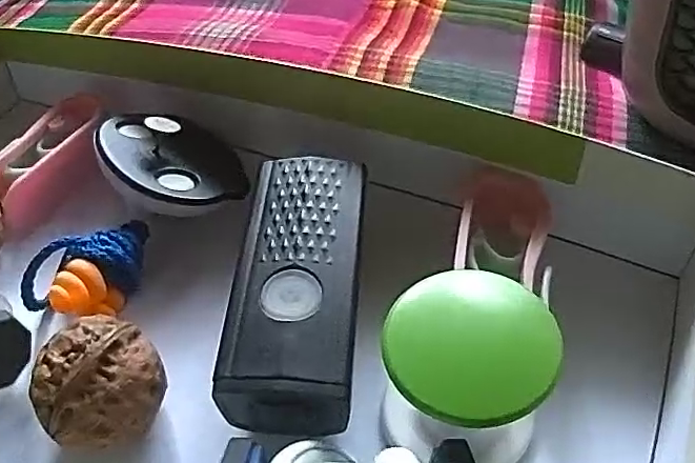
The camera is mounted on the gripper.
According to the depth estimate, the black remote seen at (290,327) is 12.8 cm from the camera.
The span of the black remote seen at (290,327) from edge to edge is 2.6 cm.
